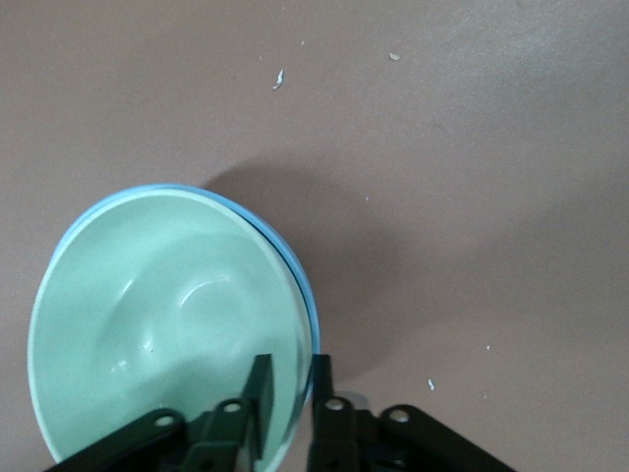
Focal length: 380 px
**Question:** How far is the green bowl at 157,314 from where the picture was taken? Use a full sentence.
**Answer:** Relative to the camera, the green bowl at 157,314 sits at a depth of 20.4 cm.

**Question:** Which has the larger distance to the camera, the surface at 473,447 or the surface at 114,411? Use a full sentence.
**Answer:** Comparing how far the surface at 473,447 and the surface at 114,411 are from the camera, the farther is the surface at 114,411.

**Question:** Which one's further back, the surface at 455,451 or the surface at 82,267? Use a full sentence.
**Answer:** Of the surface at 455,451 and the surface at 82,267, the one sitting further away is the surface at 82,267.

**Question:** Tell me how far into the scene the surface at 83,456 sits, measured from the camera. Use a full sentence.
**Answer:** The estimated depth of the surface at 83,456 from the camera is 9.5 cm.

